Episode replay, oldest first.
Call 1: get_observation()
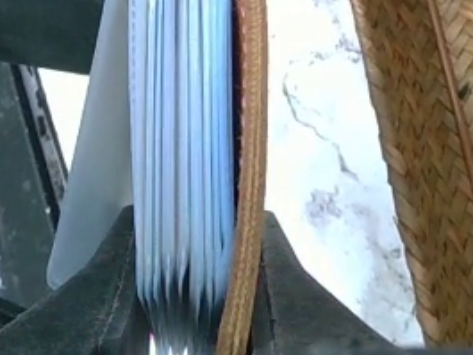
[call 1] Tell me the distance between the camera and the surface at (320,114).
28.8 cm
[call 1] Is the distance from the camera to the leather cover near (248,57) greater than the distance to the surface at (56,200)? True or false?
false
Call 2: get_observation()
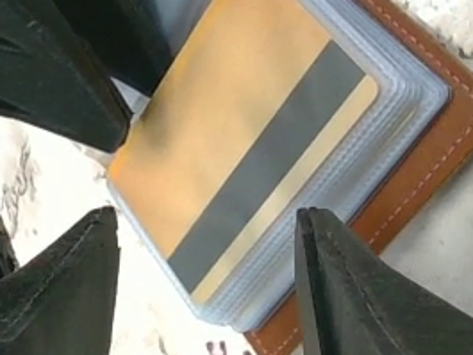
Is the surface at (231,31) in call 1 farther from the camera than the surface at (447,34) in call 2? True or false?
false
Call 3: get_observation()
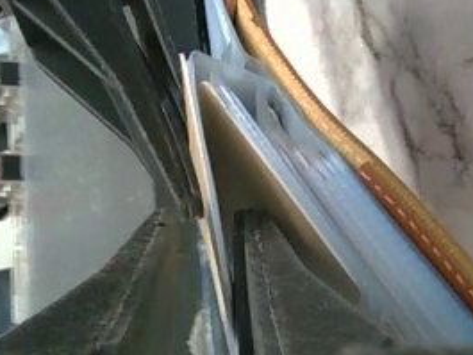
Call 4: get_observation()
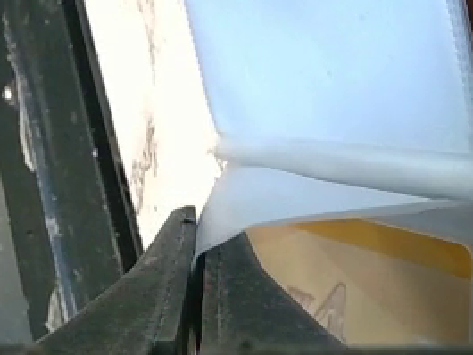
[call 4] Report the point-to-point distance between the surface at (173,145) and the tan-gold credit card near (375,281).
11.9 cm
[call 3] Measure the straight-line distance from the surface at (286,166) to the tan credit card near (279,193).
0.5 cm
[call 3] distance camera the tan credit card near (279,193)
13.1 cm
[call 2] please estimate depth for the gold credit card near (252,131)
18.3 cm
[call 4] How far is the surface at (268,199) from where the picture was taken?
16.3 cm
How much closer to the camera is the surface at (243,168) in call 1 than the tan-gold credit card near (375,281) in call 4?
6.3 cm
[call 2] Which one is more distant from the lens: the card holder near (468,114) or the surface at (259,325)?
the surface at (259,325)
